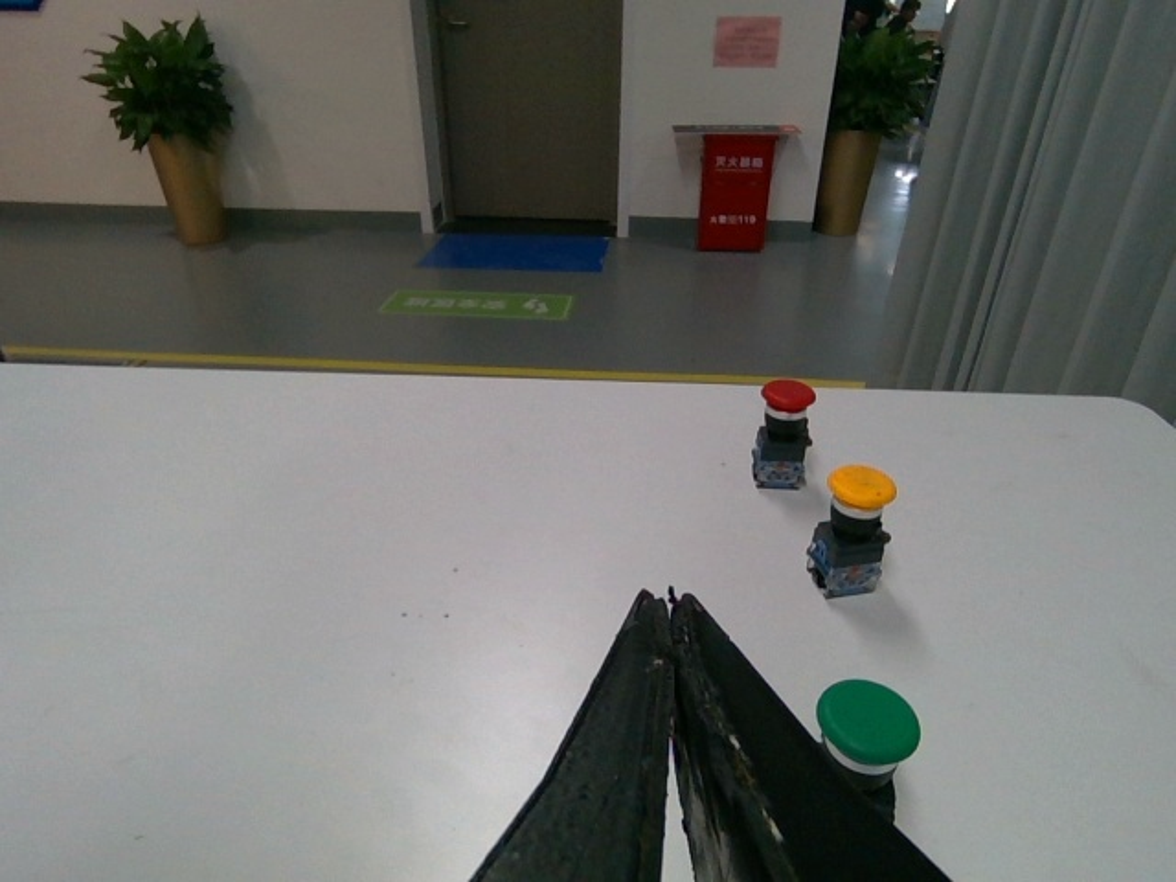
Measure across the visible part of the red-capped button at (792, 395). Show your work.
Physical size ≈ 3.7 cm
Endpoints: (763, 395), (814, 395)
Size in the image = 814 − 763 = 51 px
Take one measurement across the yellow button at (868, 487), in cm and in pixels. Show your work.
Physical size ≈ 3.7 cm
Endpoints: (829, 487), (895, 487)
Size in the image = 895 − 829 = 66 px
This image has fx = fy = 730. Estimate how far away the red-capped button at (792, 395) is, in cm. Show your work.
Distance = focal length × physical size ÷ size in the image = 730 × 3.7 ÷ 51 = 53.0 cm
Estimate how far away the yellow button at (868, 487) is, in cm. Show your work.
Distance = focal length × physical size ÷ size in the image = 730 × 3.7 ÷ 66 = 40.9 cm
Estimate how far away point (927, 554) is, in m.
0.48
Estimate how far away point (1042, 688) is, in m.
0.39
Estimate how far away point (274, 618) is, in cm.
42.3
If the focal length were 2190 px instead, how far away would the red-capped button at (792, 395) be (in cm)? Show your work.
Distance = focal length × physical size ÷ size in the image = 2190 × 3.7 ÷ 51 = 158.9 cm
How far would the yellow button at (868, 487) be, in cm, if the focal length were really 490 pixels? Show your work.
Distance = focal length × physical size ÷ size in the image = 490 × 3.7 ÷ 66 = 27.5 cm
